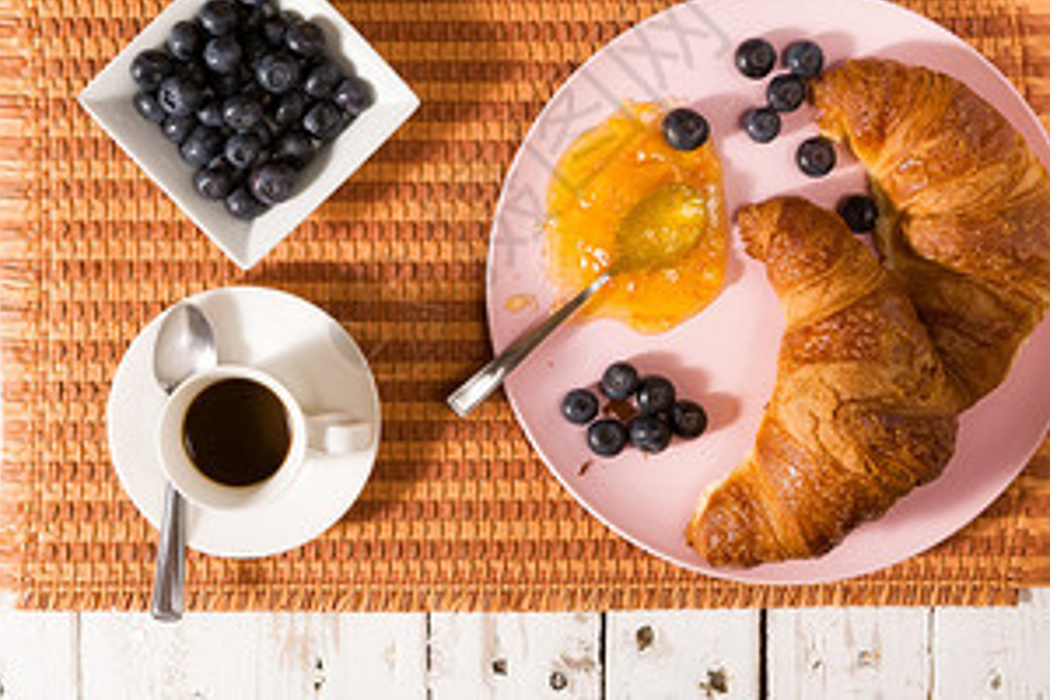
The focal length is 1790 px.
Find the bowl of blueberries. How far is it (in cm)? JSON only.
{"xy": [250, 99], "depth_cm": 70.8}
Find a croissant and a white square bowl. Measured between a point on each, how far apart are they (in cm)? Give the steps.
Croissant: pixel (827, 400), depth: about 71.2 cm
White square bowl: pixel (327, 162), depth: about 71.9 cm
Gap across the image: about 22.2 cm
Depth gap = 71.9 - 71.2 = 0.7 cm
Straight-line distance = sqrt(gap across the image^2 + depth gap^2) = sqrt(22.2^2 + 0.7^2) = 22.2 cm
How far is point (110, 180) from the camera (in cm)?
76.2
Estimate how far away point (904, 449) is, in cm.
70.4
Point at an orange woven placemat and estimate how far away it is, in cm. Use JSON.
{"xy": [414, 264], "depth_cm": 76.7}
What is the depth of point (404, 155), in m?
0.77
